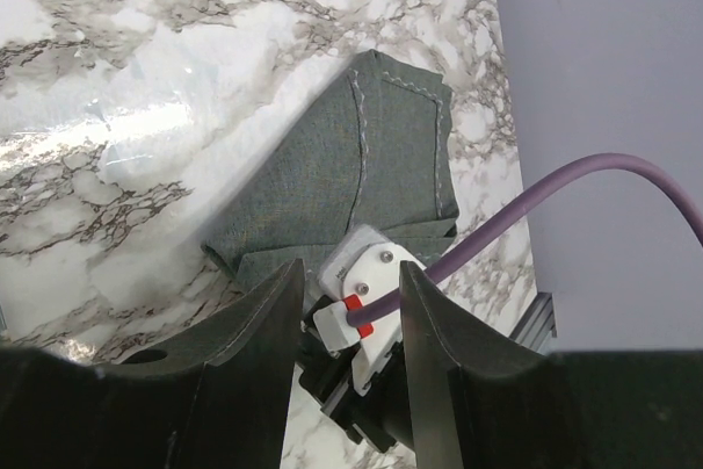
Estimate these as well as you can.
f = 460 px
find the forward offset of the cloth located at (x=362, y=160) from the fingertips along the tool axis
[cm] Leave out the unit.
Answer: 20.7
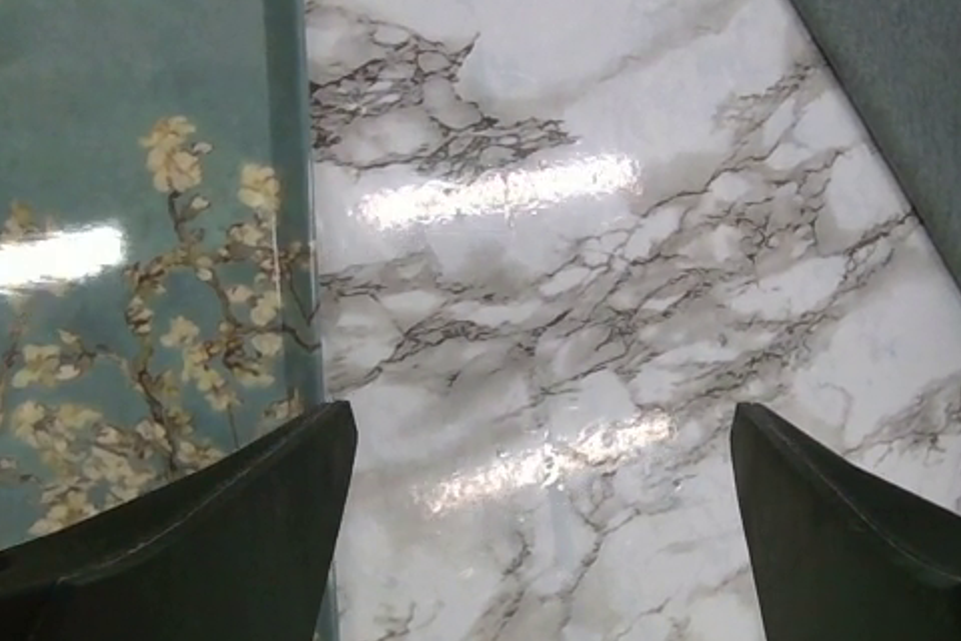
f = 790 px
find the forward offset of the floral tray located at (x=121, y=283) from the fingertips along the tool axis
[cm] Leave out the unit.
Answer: 9.6
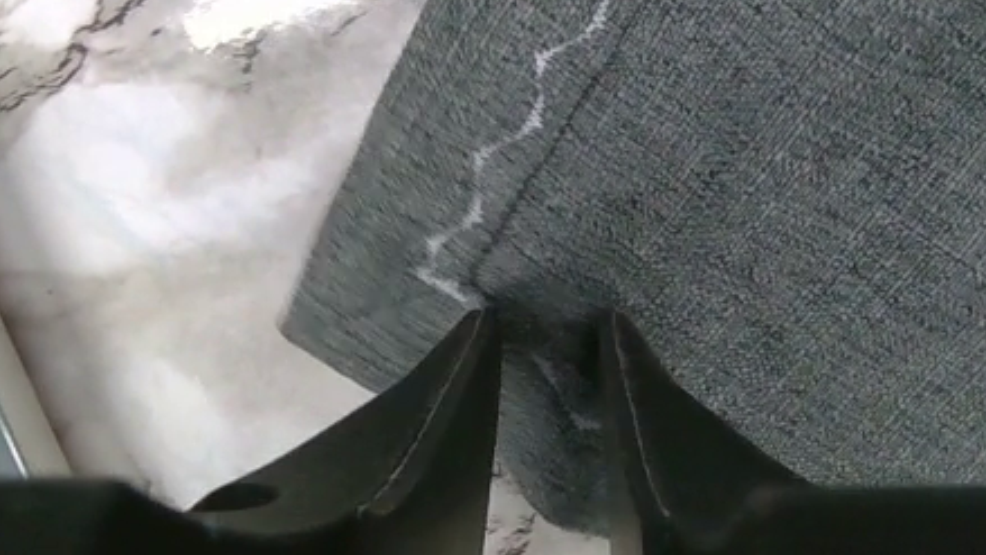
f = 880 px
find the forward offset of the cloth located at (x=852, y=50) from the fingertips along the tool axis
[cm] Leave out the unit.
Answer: 2.2
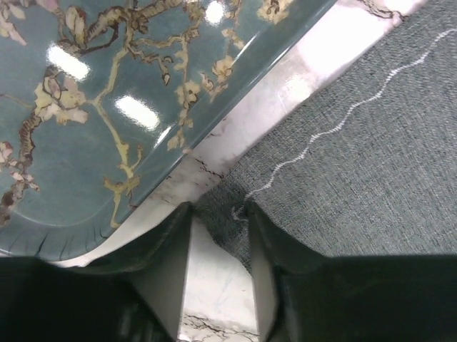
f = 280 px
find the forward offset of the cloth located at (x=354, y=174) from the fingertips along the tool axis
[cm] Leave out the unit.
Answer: 1.3
